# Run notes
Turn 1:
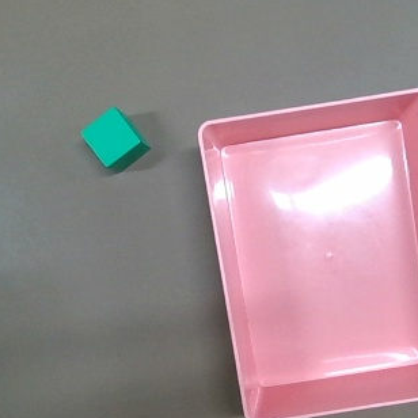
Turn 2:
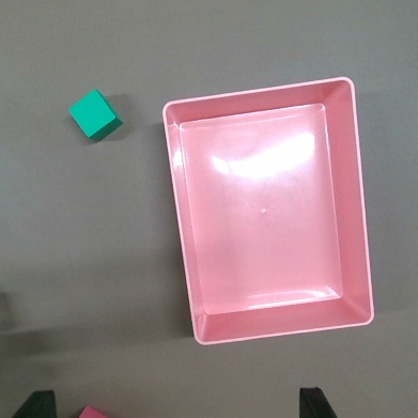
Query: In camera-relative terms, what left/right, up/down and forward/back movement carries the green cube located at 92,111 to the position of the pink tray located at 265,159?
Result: Right by 24.6 centimetres, down by 5.8 centimetres, forward by 4.4 centimetres.
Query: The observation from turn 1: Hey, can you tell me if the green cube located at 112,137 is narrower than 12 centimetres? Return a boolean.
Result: True
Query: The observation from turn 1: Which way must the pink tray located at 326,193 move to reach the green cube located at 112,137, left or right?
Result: Left.
